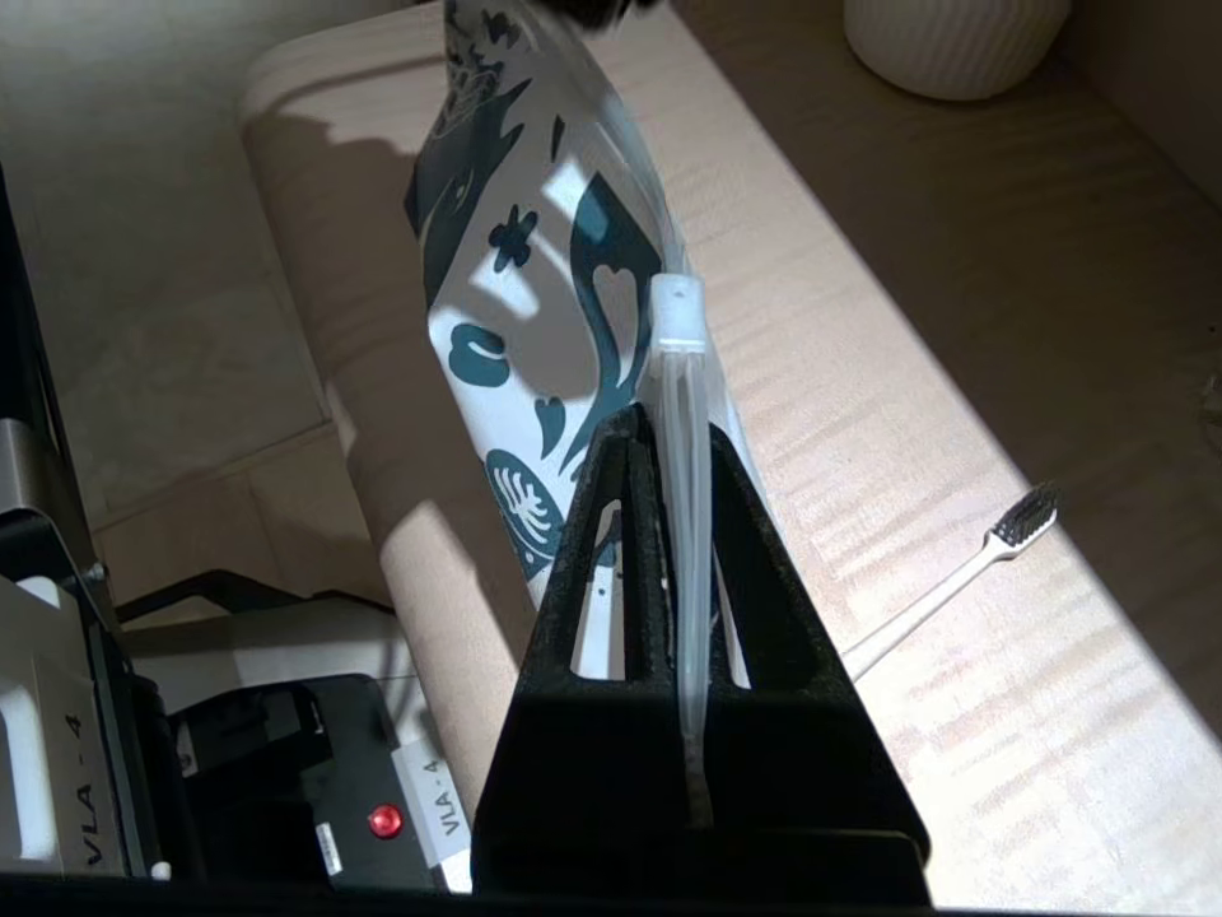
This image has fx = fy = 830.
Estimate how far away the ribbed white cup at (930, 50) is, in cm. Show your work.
Physical size: about 7.7 cm
Opposite edges: (853, 50), (1046, 50)
Apparent size = 1046 - 853 = 193 px
Depth = focal length * physical size / apparent size = 830 * 7.7 / 193 = 33.1 cm
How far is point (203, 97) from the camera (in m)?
1.47
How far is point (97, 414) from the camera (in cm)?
115.3
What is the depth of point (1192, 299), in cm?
30.4
